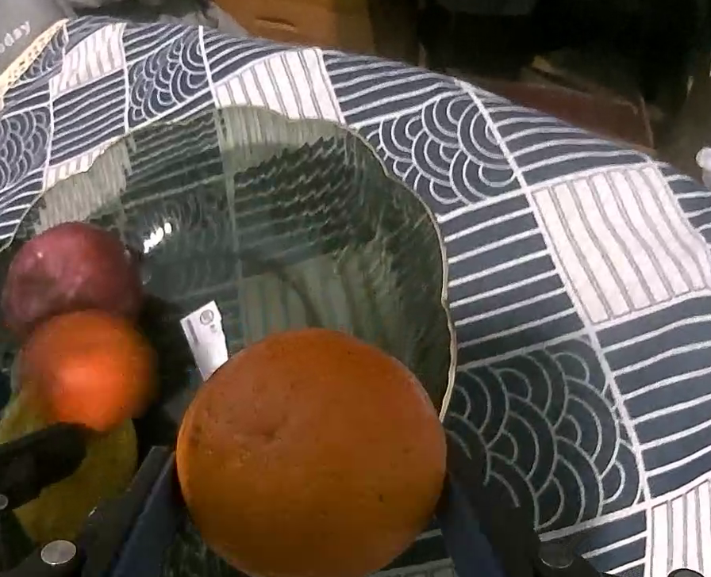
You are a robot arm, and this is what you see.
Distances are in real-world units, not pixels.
| the spot at (346,219) to the spot at (476,414) straight line | 0.11 m |
| the spot at (50,482) vs the spot at (476,414) farther | The spot at (476,414) |
| the spot at (86,11) z distance from camera | 0.57 m |
| larger camera distance the spot at (416,142) or the spot at (599,433) | The spot at (416,142) |
| depth reading for the spot at (175,291) | 0.24 m |
| range to the spot at (346,219) | 0.23 m |
